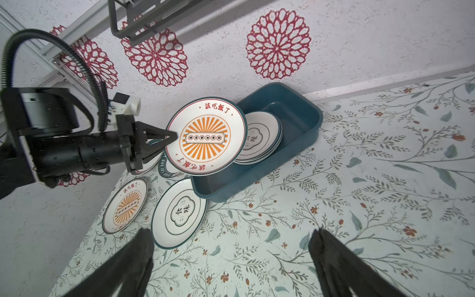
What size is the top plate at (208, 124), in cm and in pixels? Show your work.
Physical span ≈ 15.0 cm
Edge pixels: (178, 136), (246, 136)
Apparent span = 246 - 178 = 68 px
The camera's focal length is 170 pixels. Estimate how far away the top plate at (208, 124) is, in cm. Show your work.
Depth = focal length × physical span / apparent span = 170 × 15.0 / 68 = 37.5 cm
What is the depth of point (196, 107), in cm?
38.9
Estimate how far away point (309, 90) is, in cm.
53.0
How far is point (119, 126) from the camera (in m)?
0.277
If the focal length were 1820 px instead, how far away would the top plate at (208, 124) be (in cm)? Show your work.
Depth = focal length × physical span / apparent span = 1820 × 15.0 / 68 = 401.5 cm
